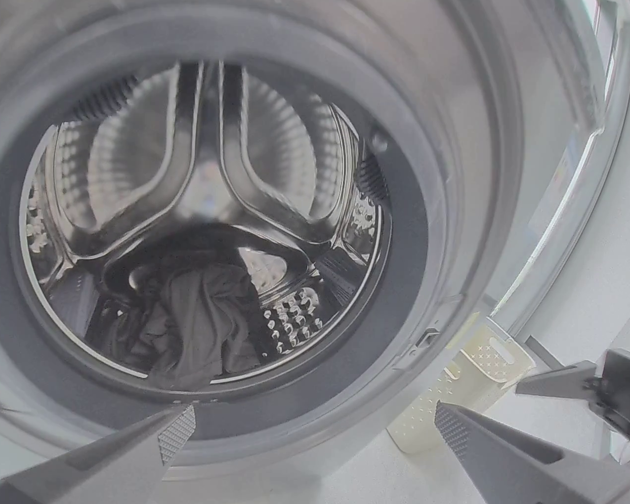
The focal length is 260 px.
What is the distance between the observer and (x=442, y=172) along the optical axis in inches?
5.41

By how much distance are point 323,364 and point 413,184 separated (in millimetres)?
207

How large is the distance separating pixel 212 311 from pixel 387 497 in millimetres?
603

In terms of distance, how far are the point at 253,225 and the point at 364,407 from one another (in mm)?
315

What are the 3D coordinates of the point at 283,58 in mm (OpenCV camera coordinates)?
(-11, -71, 82)

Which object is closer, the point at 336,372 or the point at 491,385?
the point at 336,372

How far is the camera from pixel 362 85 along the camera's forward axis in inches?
3.77

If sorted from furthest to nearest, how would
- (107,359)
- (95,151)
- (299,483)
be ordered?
(299,483) → (95,151) → (107,359)

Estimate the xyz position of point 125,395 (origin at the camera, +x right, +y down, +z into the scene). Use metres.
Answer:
(-0.176, 0.129, 0.178)

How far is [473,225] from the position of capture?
175mm

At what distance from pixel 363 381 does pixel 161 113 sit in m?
0.409

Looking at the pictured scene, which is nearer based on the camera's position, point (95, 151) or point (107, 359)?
point (107, 359)

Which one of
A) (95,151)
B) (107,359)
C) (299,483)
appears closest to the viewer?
(107,359)

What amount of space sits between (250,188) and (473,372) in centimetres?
56.3

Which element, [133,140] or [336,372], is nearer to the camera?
[336,372]

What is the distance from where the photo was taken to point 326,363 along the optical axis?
0.260m

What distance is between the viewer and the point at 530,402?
968 mm

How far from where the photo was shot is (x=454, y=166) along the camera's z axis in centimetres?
14.0

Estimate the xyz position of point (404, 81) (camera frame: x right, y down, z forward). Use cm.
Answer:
(4.1, -7.8, 10.3)

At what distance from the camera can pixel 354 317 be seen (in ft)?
0.834

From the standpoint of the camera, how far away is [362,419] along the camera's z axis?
0.916 ft

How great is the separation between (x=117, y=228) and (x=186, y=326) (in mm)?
217

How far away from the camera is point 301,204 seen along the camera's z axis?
45.1cm
